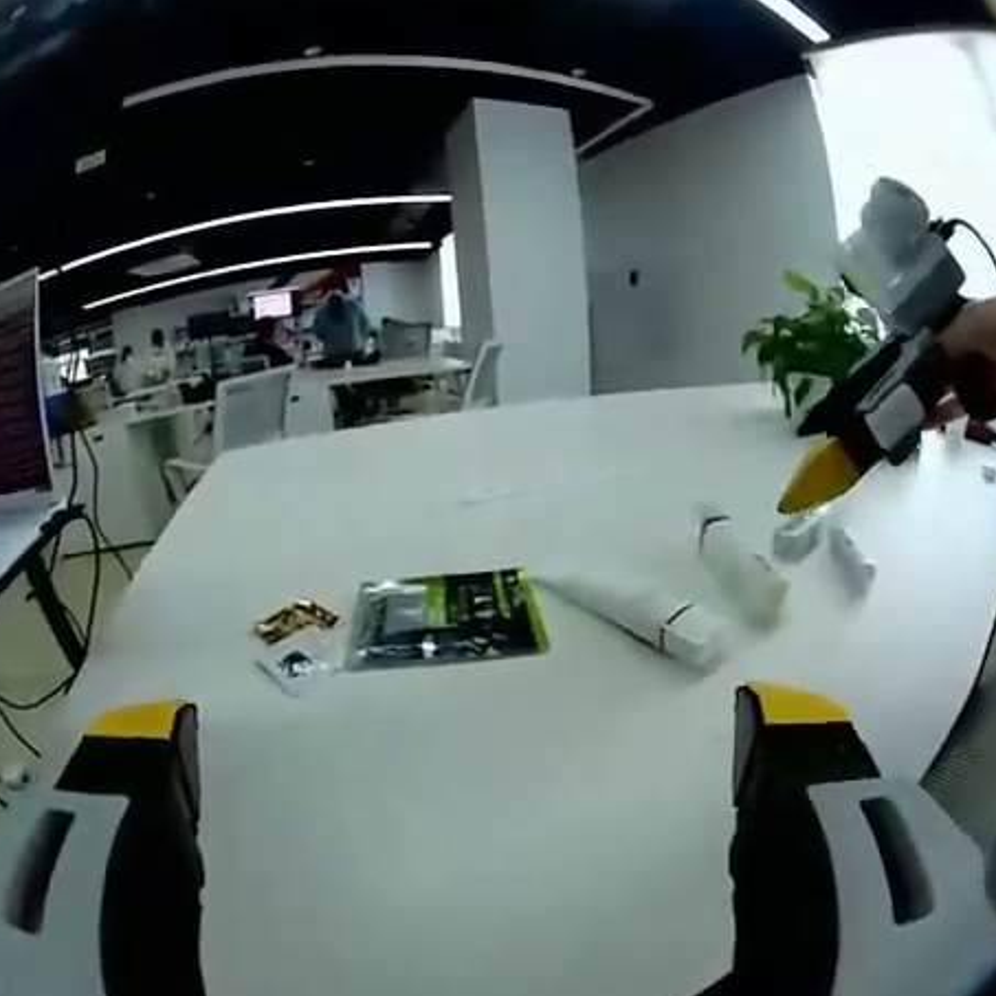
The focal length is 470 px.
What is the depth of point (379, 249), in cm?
528.8
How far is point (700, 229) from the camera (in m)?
2.64
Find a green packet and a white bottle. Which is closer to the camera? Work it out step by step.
Green packet: pixel (469, 616), depth ~ 38.4 cm
White bottle: pixel (748, 581), depth ~ 33.4 cm
Compare the depths: 33.4 < 38.4
Answer: white bottle
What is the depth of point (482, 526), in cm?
55.2
